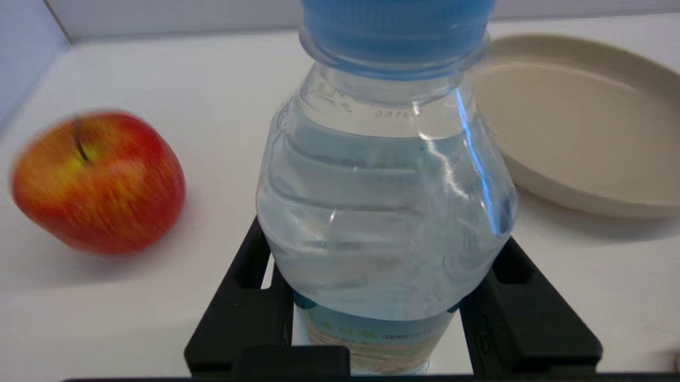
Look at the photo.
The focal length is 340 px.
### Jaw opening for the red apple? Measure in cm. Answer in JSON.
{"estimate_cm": 8.2}

